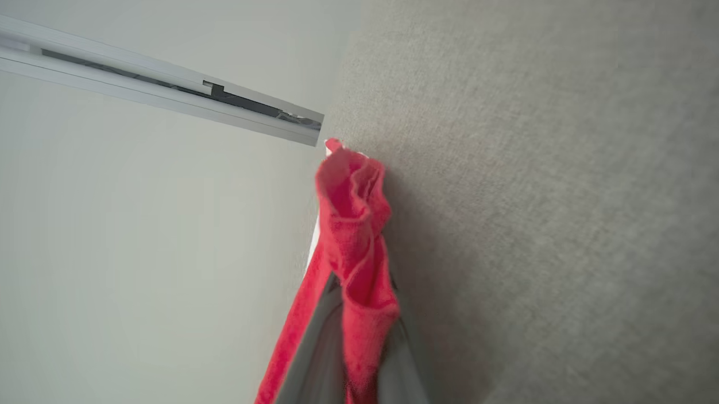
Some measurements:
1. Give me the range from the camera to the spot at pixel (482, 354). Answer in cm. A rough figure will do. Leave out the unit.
8
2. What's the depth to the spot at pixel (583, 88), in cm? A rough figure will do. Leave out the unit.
7
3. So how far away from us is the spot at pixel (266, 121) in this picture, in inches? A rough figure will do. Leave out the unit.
22
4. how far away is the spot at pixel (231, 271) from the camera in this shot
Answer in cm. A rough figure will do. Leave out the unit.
70
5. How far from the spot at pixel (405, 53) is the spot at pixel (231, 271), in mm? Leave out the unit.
690
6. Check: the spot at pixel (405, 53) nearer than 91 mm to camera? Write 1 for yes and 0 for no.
0
